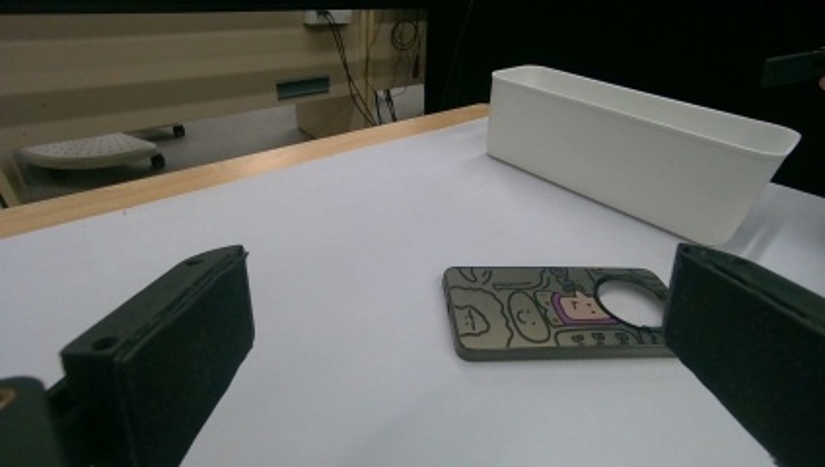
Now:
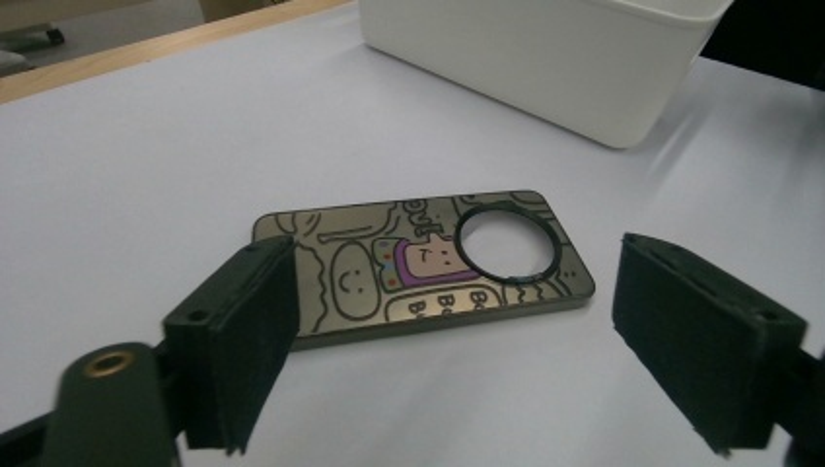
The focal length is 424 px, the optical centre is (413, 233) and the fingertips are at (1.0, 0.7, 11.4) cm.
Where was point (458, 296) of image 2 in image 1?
[606, 334]
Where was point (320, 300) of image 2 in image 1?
[506, 327]
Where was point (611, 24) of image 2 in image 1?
[702, 153]
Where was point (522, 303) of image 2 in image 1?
[655, 344]
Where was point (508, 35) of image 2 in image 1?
[615, 155]
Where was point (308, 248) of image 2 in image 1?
[489, 292]
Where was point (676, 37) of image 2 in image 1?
[754, 166]
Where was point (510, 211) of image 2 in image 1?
[631, 281]
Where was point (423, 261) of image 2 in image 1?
[574, 309]
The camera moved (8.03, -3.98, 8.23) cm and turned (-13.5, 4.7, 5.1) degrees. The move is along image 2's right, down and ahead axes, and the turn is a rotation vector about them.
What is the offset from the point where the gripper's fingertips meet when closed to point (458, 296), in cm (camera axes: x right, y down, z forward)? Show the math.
In image 1: (606, 334)
Lens distortion: small
Without the rotation = (606, 334) rotated by (13.5, -4.7, -5.1) degrees = (565, 216)
Parallax in x = 565 - 458 = 107 px
Pixels from centre = 565 - 413 = 152 px
Depth = (focal length * move right - pixels from centre * move ahead) / parallax = (424 * 8.03 - 152 * 8.23) / 107 = (3404.72 - 1250.96) / 107 = 2153.76 / 107 = 20.1 cm
Right of the camera = (x - centre x) * depth / focal length = (458 - 413) * 20.1 / 424 = 2.1 cm
Down from the camera = (y - centre y) * depth / focal length = (296 - 233) * 20.1 / 424 = 3.0 cm
From the fingertips = (right, down, depth) - fingertips = (2.1, 3.0, 20.1) - (1.0, 0.7, 11.4) = (1.1, 2.3, 8.7) cm
Is that point where the fingertips would close? no
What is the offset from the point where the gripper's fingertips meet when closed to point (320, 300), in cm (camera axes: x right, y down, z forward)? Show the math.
In image 1: (506, 327)
Lens distortion: small
Without the rotation = (506, 327) rotated by (13.5, -4.7, -5.1) degrees = (472, 218)
Parallax in x = 472 - 320 = 152 px
Pixels from centre = 472 - 413 = 59 px
Depth = (focal length * move right - pixels from centre * move ahead) / parallax = (424 * 8.03 - 59 * 8.23) / 152 = (3404.72 - 485.57) / 152 = 2919.15 / 152 = 19.2 cm
Right of the camera = (x - centre x) * depth / focal length = (320 - 413) * 19.2 / 424 = -4.2 cm
Down from the camera = (y - centre y) * depth / focal length = (300 - 233) * 19.2 / 424 = 3.0 cm
From the fingertips = (right, down, depth) - fingertips = (-4.2, 3.0, 19.2) - (1.0, 0.7, 11.4) = (-5.2, 2.3, 7.8) cm
Is that point where the fingertips would close? no
